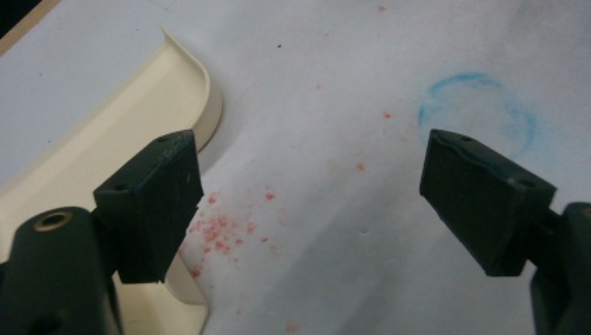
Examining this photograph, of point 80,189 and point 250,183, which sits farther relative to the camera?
point 80,189

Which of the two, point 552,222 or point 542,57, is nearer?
point 552,222

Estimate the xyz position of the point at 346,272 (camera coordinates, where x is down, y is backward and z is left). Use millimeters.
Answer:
(43, -125, -21)

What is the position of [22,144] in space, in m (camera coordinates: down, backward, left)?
(-0.018, -0.232, 0.210)

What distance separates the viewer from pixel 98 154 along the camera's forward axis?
0.652ft

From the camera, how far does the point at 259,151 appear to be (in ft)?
0.53

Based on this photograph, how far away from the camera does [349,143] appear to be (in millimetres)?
148

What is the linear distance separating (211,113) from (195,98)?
3.1 centimetres

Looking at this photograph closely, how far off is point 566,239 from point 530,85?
0.327ft

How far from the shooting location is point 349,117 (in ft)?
0.50

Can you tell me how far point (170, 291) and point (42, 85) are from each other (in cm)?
23.8

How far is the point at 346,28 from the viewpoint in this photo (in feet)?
0.58

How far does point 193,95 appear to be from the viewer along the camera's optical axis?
0.19m

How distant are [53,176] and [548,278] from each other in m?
0.26

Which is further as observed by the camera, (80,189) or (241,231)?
(80,189)

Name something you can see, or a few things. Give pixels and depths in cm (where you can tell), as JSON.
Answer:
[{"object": "pan", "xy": [105, 140], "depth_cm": 20.2}, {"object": "faint blue ring", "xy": [480, 105]}]

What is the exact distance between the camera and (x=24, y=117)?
0.805 ft

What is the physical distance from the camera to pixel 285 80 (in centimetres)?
17.6
